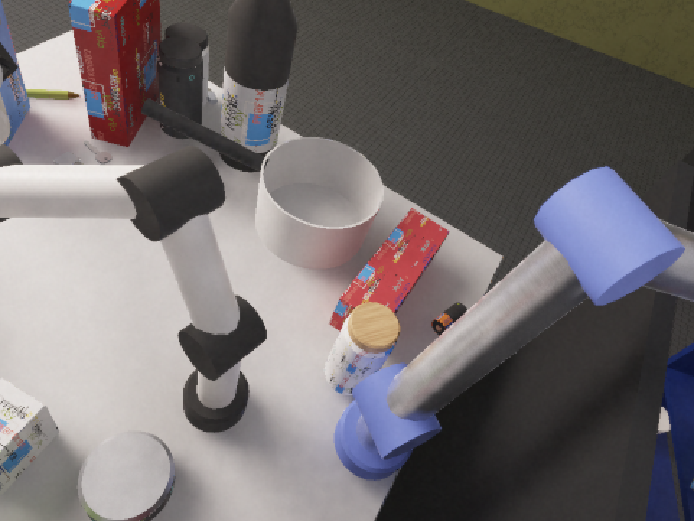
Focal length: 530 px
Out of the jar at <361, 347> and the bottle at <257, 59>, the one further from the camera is the bottle.
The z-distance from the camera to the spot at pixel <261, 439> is twenty-three inches.
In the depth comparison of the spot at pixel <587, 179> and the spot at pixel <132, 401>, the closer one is the spot at pixel <587, 179>.
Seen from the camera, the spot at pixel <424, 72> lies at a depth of ninety inches.
